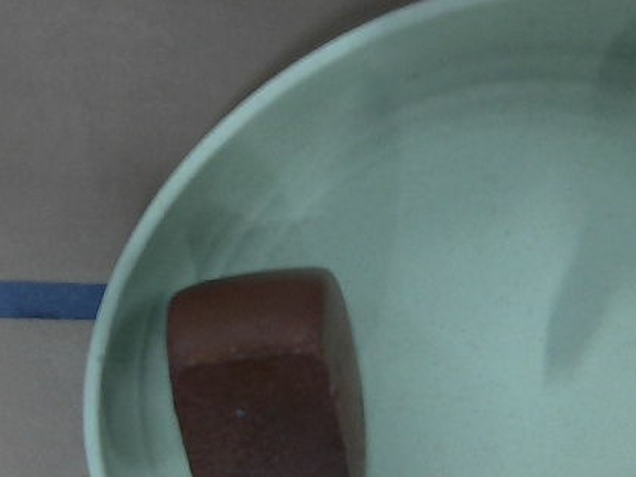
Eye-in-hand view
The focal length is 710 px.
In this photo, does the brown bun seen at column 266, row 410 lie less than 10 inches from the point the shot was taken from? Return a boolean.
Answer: true
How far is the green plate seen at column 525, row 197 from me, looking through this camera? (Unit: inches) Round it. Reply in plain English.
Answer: The photo places the green plate seen at column 525, row 197 at a depth of 6 inches.
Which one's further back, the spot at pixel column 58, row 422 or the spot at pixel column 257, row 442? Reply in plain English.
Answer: Of the spot at pixel column 58, row 422 and the spot at pixel column 257, row 442, the more distant from the viewpoint is the spot at pixel column 58, row 422.
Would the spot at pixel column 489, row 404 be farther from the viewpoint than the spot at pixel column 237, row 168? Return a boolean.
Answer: true
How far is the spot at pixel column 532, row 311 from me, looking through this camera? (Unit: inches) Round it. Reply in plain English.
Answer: The depth of the spot at pixel column 532, row 311 is 7 inches.
